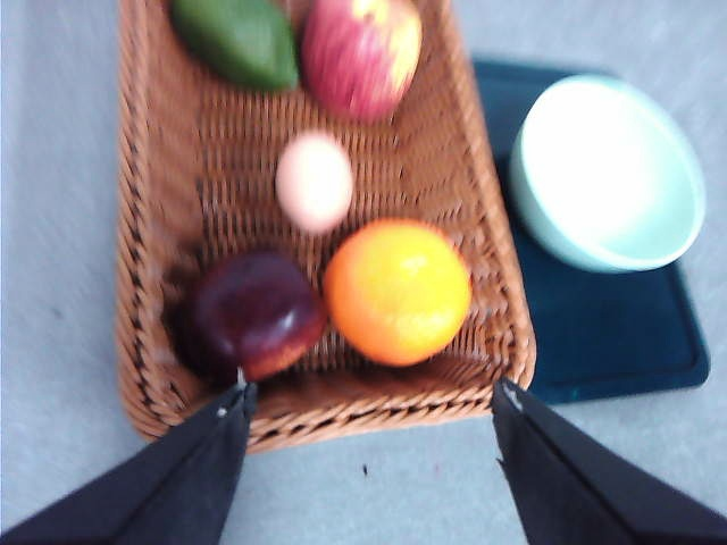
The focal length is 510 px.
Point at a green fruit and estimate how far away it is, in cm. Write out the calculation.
Location: (241, 36)
Edges: (187, 45), (294, 45)
Apparent size = 294 - 187 = 107 px
Real size ~ 6.1 cm
Distance from the camera = focal length * real size / apparent size = 510 * 6.1 / 107 = 29.1 cm
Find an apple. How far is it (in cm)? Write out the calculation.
Location: (361, 44)
Edges: (302, 60), (417, 60)
Apparent size = 417 - 302 = 115 px
Real size ~ 6.7 cm
Distance from the camera = focal length * real size / apparent size = 510 * 6.7 / 115 = 29.7 cm
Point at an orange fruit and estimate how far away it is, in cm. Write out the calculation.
Location: (398, 290)
Edges: (352, 236), (444, 347)
Apparent size = sqrt((444 - 352)**2 + (347 - 236)**2) = 144 px
Real size ~ 7.4 cm
Distance from the camera = focal length * real size / apparent size = 510 * 7.4 / 144 = 26.2 cm
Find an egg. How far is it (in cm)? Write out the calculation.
Location: (314, 178)
Edges: (314, 132), (314, 233)
Apparent size = 233 - 132 = 101 px
Real size ~ 5.8 cm
Distance from the camera = focal length * real size / apparent size = 510 * 5.8 / 101 = 29.3 cm
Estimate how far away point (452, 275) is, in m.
0.261
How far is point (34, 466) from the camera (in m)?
0.243
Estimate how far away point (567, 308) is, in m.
0.366
